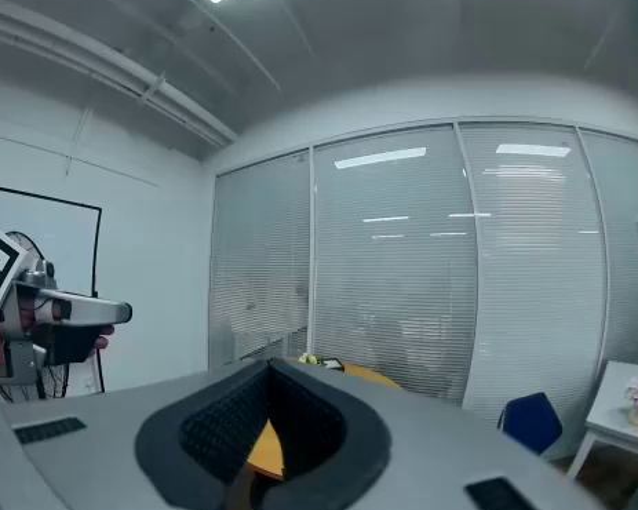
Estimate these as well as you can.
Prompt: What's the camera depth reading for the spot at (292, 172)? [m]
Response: 1.71 meters

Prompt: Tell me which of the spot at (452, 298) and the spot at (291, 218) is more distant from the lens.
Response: the spot at (291, 218)

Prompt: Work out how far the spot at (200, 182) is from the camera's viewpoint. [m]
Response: 2.04 meters

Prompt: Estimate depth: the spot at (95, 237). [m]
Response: 0.90 meters

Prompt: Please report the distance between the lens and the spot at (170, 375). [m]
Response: 1.48 meters

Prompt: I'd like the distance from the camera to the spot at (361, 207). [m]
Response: 1.48 meters

